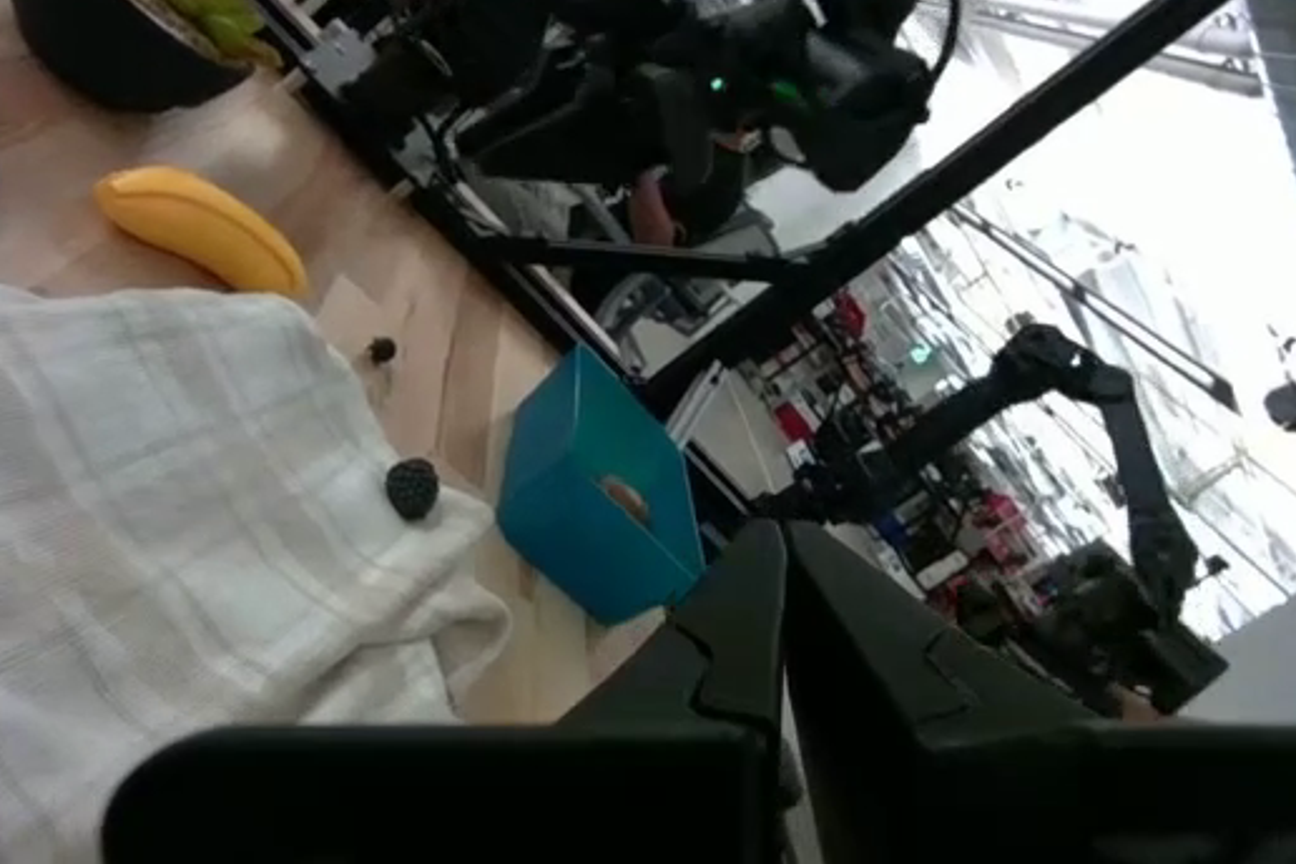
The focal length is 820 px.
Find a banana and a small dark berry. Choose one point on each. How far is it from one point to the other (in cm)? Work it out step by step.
Banana: pixel (159, 202), depth ≈ 35.7 cm
Small dark berry: pixel (410, 475), depth ≈ 36.2 cm
Difference across the image ≈ 16.4 cm
Depth difference = 36.2 − 35.7 = 0.5 cm
Straight-line distance = √(difference across the image² + depth difference²) = √(16.4² + 0.5²) = 16.4 cm
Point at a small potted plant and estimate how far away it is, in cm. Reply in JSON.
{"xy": [139, 28], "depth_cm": 37.9}
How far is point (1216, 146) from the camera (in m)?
3.226
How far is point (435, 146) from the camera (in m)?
0.727
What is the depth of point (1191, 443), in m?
4.206
